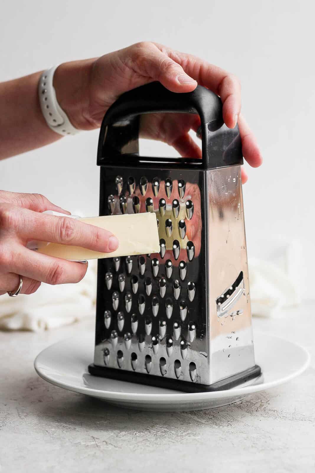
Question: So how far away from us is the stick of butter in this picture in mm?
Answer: 596

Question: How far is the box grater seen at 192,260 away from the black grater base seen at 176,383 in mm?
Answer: 100

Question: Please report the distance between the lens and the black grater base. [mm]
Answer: 634

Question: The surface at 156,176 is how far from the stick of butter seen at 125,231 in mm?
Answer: 66

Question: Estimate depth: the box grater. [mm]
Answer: 626

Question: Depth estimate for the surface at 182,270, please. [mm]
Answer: 631

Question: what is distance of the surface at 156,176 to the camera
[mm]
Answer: 639

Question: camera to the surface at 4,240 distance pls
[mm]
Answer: 565

